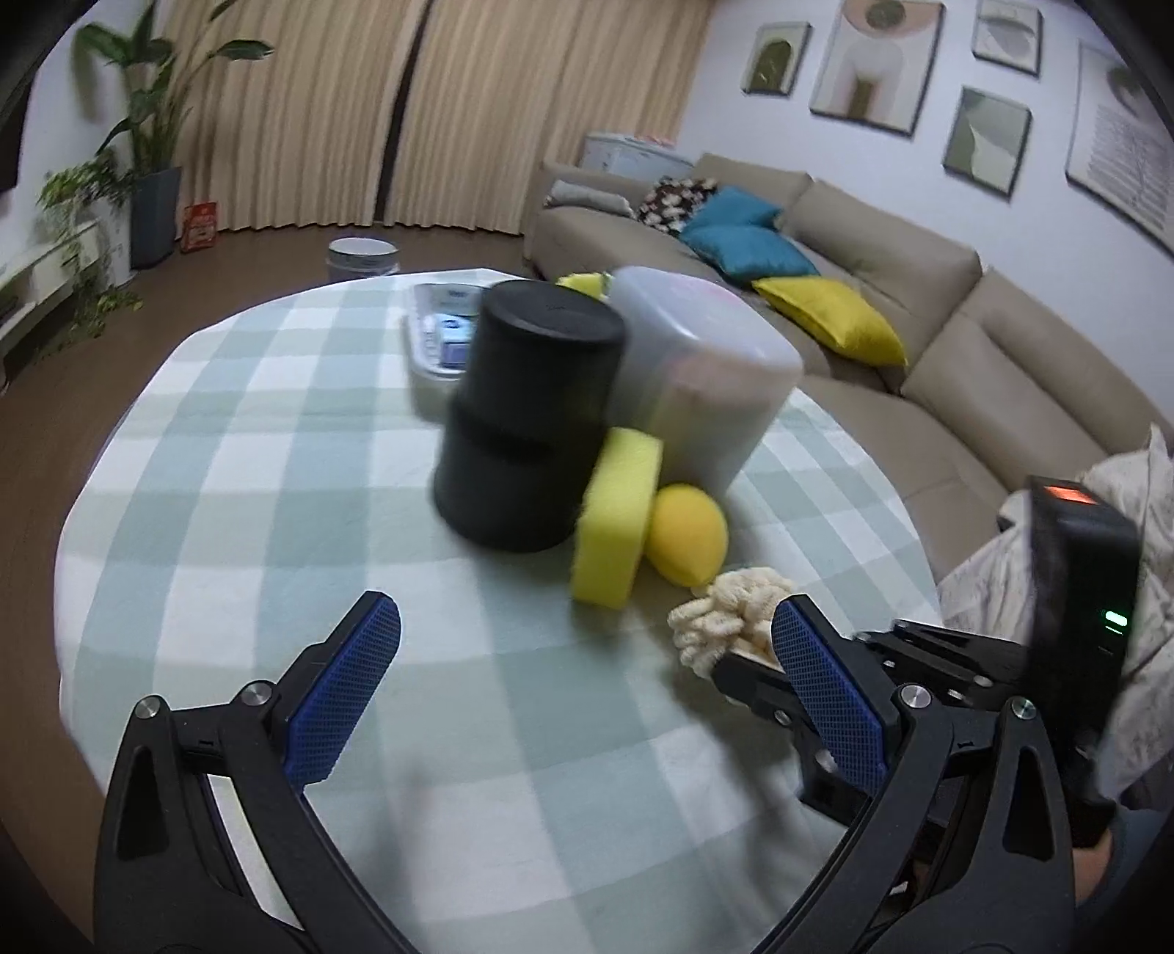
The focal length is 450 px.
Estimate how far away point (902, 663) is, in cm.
14.2
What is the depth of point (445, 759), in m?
0.137
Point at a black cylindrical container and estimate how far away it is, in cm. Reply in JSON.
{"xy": [523, 432], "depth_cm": 18.7}
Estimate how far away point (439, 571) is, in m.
0.203
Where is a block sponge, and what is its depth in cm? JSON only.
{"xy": [617, 501], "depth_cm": 17.7}
